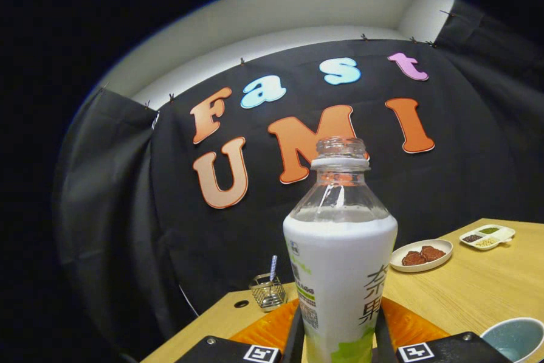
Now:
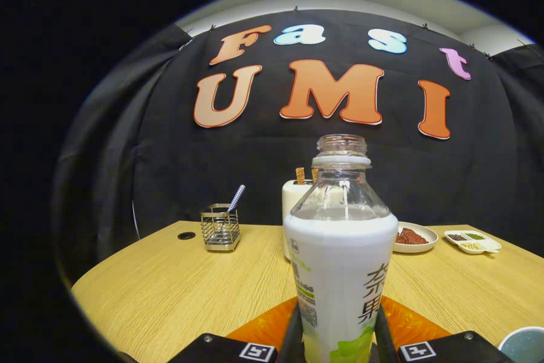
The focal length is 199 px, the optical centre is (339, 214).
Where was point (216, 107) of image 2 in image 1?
[222, 187]
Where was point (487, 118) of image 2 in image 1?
[459, 110]
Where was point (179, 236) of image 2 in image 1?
[234, 305]
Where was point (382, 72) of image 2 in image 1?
[350, 108]
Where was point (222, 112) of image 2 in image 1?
[229, 191]
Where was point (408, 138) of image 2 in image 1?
[398, 162]
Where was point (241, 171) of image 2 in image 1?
[269, 242]
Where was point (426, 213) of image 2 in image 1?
[439, 227]
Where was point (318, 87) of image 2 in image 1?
[303, 145]
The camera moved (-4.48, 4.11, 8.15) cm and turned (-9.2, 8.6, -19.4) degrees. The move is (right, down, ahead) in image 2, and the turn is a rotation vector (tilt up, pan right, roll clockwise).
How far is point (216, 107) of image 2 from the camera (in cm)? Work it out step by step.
Match in image 1: (222, 187)
Lens distortion: too large to triangulate
Depth by eye ≈ 50.7 cm
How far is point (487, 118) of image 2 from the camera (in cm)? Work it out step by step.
Match in image 1: (459, 110)
Lens distortion: too large to triangulate
Depth by eye ≈ 65.5 cm
